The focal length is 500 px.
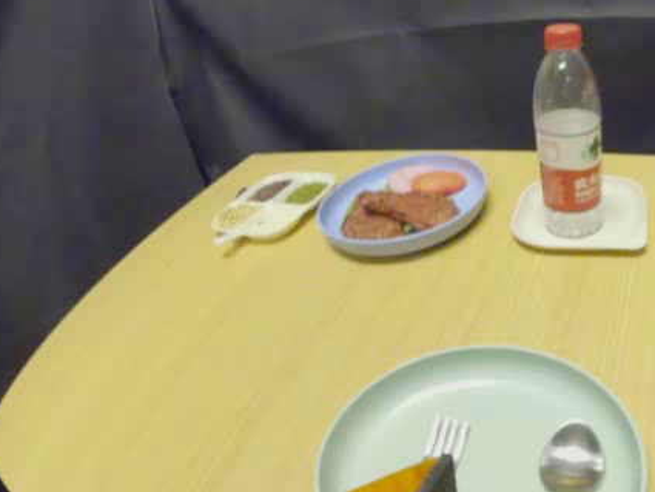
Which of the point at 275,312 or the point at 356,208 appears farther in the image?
the point at 356,208

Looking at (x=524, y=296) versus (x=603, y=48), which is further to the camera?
(x=603, y=48)

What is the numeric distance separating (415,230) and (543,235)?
0.437ft

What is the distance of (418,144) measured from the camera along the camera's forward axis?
835 mm

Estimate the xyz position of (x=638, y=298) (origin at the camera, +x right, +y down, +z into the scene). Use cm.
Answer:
(25.1, 5.2, 34.7)

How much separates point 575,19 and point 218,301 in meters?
0.631

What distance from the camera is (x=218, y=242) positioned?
63.0 centimetres

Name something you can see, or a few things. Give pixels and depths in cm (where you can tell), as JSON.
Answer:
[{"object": "pale green plate", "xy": [415, 420], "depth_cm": 31.9}, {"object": "water bottle", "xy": [569, 131]}, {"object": "small divided dish", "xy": [272, 204], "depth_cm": 69.3}]

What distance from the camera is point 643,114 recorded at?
1.939 ft

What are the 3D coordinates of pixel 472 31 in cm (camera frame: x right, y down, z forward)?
(18.9, -37.6, 67.7)

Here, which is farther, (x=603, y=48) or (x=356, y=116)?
(x=356, y=116)

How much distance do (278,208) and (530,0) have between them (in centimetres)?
48.8

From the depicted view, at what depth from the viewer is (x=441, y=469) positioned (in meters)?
0.131

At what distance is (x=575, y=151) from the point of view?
1.251 ft

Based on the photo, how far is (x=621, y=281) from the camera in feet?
1.216

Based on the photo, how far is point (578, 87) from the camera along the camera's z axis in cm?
35.2

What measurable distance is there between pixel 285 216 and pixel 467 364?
1.227 ft

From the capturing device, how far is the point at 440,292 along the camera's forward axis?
44.3 cm
